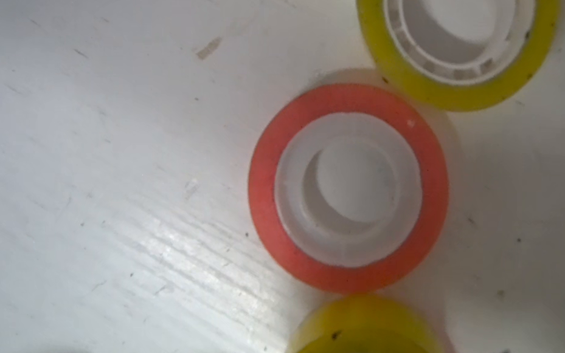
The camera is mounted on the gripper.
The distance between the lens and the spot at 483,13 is 10 cm.
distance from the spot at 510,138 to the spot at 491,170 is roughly 1 cm
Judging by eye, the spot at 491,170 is 10 cm from the camera.
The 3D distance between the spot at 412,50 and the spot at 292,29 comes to 3 cm.
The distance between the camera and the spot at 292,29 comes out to 11 cm.
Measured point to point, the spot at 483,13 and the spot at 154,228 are 11 cm apart.
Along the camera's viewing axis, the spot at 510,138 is 10 cm out.
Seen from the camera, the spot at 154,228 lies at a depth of 13 cm.
